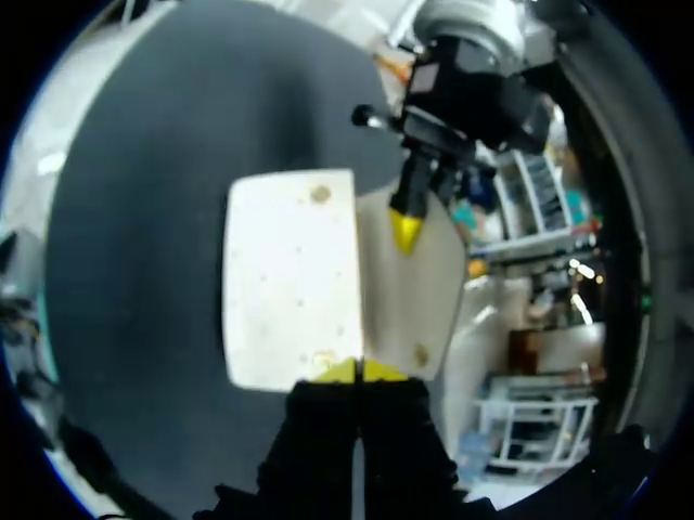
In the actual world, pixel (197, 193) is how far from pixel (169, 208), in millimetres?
38 mm

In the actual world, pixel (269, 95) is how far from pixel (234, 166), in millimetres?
162 mm

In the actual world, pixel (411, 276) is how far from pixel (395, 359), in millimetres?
83 mm

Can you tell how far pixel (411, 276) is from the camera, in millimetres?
198 mm

